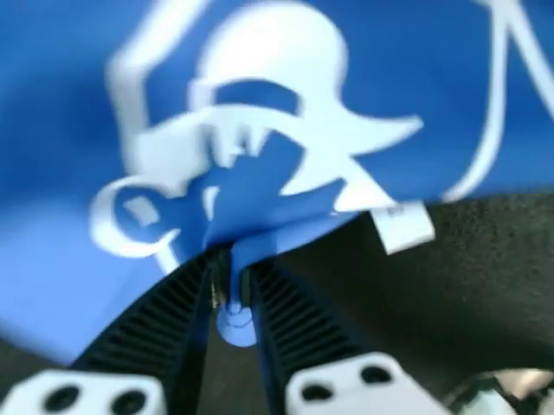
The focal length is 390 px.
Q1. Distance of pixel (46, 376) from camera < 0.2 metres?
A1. Yep

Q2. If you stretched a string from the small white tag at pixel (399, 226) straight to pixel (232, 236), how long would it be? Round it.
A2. ~0.07 metres

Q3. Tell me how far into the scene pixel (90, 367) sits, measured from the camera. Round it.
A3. Close to 0.08 metres.

